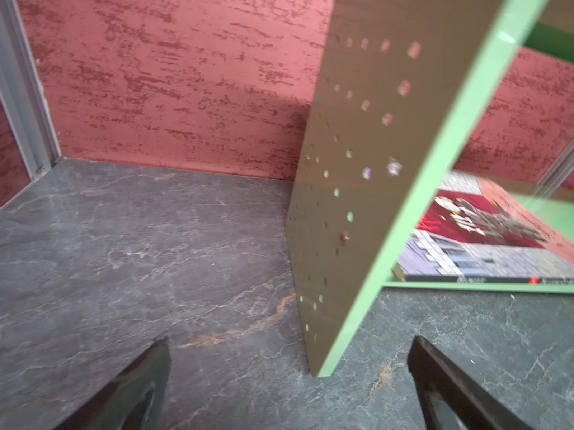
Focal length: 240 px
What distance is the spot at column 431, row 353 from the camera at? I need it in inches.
3.2 in.
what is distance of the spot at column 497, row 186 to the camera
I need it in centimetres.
26.4 cm.
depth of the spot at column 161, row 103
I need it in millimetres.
408 mm.
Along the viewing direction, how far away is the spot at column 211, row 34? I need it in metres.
0.370 m.
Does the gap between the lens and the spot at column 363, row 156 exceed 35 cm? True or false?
False.
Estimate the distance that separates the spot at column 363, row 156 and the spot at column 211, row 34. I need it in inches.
14.0 in.
